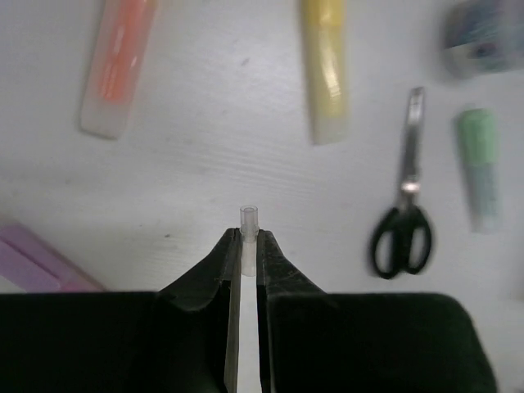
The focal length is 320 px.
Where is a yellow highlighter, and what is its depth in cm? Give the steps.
Pixel: (324, 15)
Endpoints: (308, 72), (345, 71)
Span in the image = sqrt((345 - 308)**2 + (72 - 71)**2) = 37 px
Physical span ~ 2.5 cm
Distance from the camera = focal length * physical span / span in the image = 320 * 2.5 / 37 = 21.6 cm
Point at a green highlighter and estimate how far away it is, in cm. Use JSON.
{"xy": [477, 130], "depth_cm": 26.0}
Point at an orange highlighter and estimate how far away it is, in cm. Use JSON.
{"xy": [126, 24], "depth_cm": 16.5}
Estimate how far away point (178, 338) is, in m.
0.047
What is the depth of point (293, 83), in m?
0.215
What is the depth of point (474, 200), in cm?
29.1
